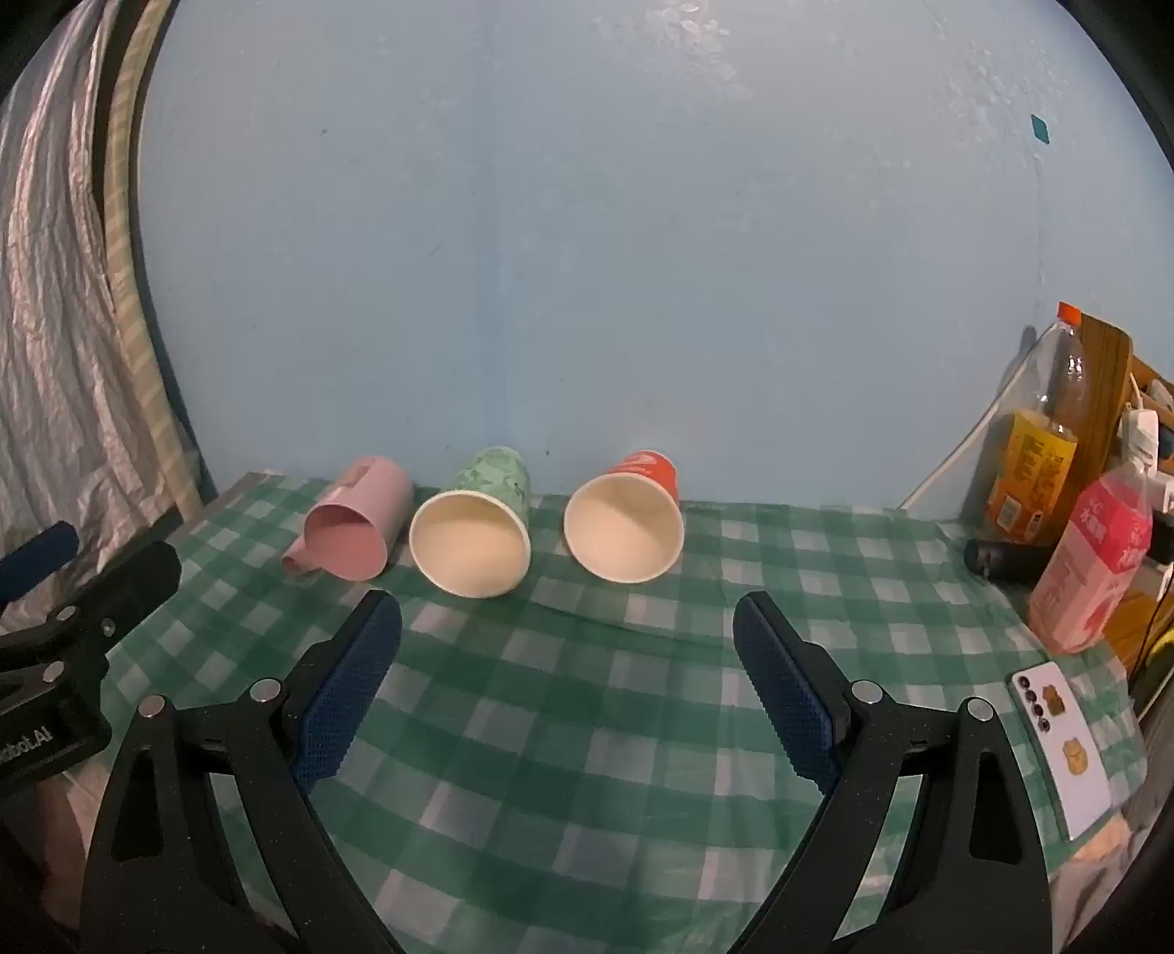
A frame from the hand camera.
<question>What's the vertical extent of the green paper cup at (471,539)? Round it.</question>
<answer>3 inches</answer>
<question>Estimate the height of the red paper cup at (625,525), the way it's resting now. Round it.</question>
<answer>3 inches</answer>
